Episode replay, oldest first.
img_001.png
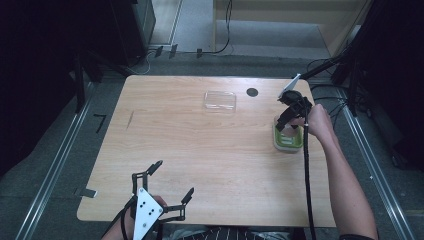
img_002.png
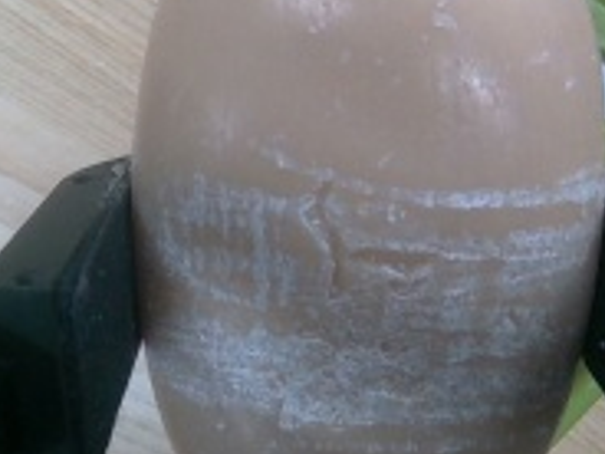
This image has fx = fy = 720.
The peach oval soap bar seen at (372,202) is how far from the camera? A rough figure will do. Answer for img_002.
8 centimetres
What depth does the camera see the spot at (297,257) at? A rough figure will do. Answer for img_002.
8 centimetres
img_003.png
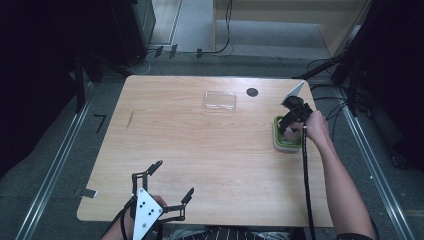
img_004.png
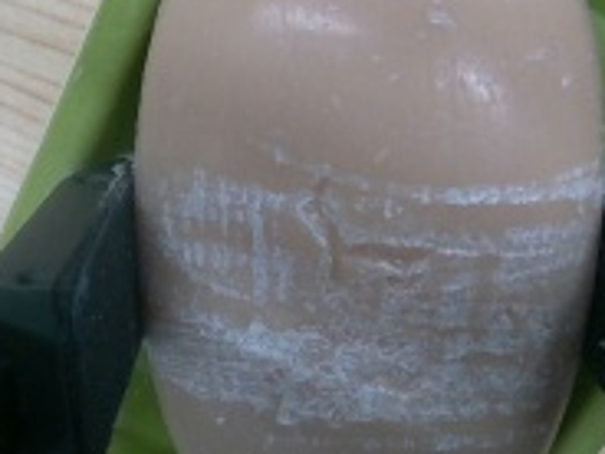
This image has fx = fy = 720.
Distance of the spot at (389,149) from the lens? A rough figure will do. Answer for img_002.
7 centimetres
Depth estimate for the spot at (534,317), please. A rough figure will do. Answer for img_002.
8 centimetres
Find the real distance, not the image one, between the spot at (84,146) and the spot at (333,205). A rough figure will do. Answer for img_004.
3 centimetres
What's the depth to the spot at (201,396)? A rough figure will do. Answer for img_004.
9 centimetres
